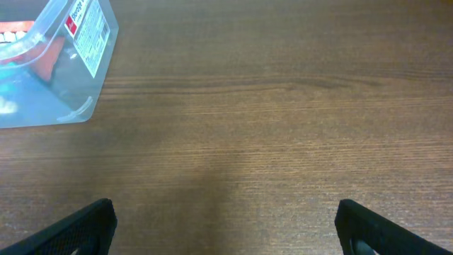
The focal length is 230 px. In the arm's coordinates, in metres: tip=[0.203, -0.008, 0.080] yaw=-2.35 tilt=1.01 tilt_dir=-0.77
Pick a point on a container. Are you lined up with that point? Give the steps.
Container: pixel (55, 57)
Going straight down, the gripper lands at: (227, 241)
Offset right in the picture ≈ -0.140 m
Offset up in the picture ≈ 0.127 m
Picture right, in the arm's axes = (cos(yaw), sin(yaw)) = (cos(-2.35), sin(-2.35)) = (-0.703, -0.711)
Picture up, in the arm's axes = (-sin(yaw), cos(yaw)) = (0.711, -0.703)
Move = offset right × picture right + offset up × picture up = -0.140 × (-0.703, -0.711) + 0.127 × (0.711, -0.703) = (0.189, 0.010) m
New position = tip + move = (0.203, -0.008) + (0.189, 0.010) = (0.392, 0.002) m
Length of the move = √(0.189² + 0.010²) = 0.189 m
Lined up (within 0.02 m)? 0.189 ≥ 0.02, so no
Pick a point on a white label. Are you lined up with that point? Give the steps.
White label: pixel (90, 42)
Going straight down, the gripper lands at: (227, 241)
Offset right in the picture ≈ -0.142 m
Offset up in the picture ≈ 0.180 m
Picture right, in the arm's axes = (cos(yaw), sin(yaw)) = (cos(-2.35), sin(-2.35)) = (-0.703, -0.711)
Picture up, in the arm's axes = (-sin(yaw), cos(yaw)) = (0.711, -0.703)
Move = offset right × picture right + offset up × picture up = -0.142 × (-0.703, -0.711) + 0.180 × (0.711, -0.703) = (0.228, -0.026) m
New position = tip + move = (0.203, -0.008) + (0.228, -0.026) = (0.431, -0.034) m
Length of the move = √(0.228² + (-0.026)²) = 0.229 m
Lined up (within 0.02 m)? 0.229 ≥ 0.02, so no
